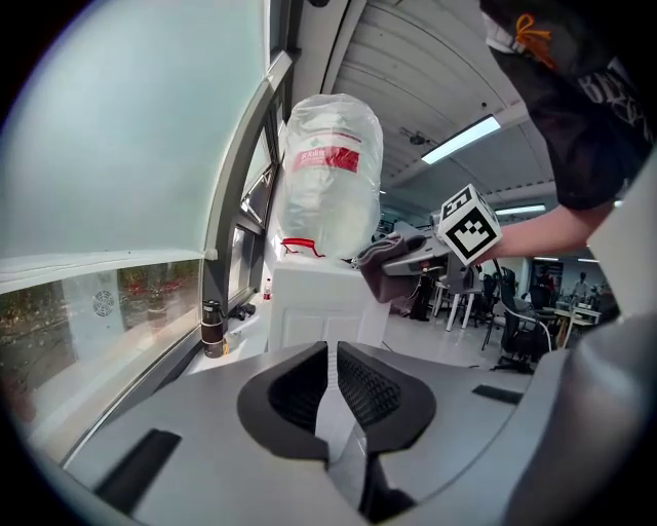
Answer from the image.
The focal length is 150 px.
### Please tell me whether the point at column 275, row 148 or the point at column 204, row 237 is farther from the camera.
The point at column 275, row 148

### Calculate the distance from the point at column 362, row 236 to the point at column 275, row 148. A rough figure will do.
149cm

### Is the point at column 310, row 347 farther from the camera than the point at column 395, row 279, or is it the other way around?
The point at column 395, row 279

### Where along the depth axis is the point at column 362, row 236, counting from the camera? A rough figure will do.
38cm

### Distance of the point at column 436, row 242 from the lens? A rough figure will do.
21cm

